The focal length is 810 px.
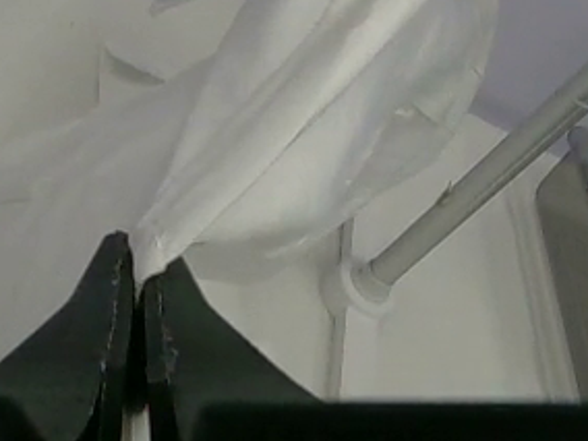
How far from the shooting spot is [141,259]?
0.13 m

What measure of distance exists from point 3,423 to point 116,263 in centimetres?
9.2

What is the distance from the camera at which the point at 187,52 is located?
0.78 m

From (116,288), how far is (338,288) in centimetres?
56.3

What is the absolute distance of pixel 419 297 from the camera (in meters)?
0.75

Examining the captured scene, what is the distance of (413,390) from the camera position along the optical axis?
676 mm

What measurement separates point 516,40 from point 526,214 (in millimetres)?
208

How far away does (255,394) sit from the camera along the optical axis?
3.16 inches

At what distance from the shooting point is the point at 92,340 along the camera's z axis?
9.4 cm

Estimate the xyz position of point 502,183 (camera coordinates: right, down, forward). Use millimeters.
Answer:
(140, -27, 586)

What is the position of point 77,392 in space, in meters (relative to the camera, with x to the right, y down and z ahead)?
(-0.021, 0.017, 0.078)

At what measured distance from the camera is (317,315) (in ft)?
2.18

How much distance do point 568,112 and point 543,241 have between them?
412mm

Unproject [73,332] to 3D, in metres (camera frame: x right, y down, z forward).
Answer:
(-0.027, 0.014, 0.097)

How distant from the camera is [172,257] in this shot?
131 millimetres

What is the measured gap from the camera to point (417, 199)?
846 millimetres
